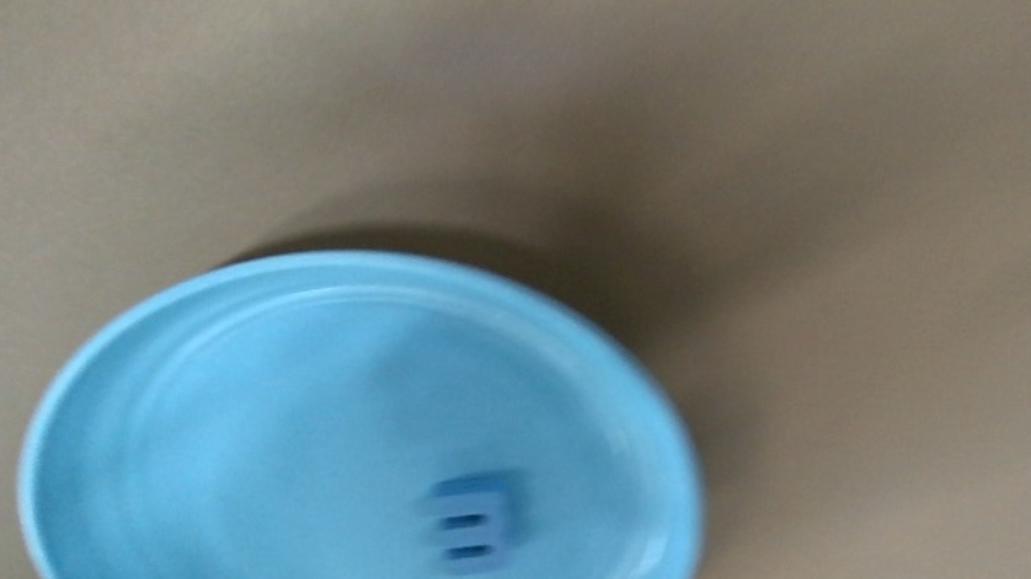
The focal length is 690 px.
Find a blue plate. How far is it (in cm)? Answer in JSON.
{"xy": [109, 542], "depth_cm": 21.2}
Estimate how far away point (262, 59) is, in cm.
16.4
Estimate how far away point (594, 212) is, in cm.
19.2
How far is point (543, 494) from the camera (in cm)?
23.0
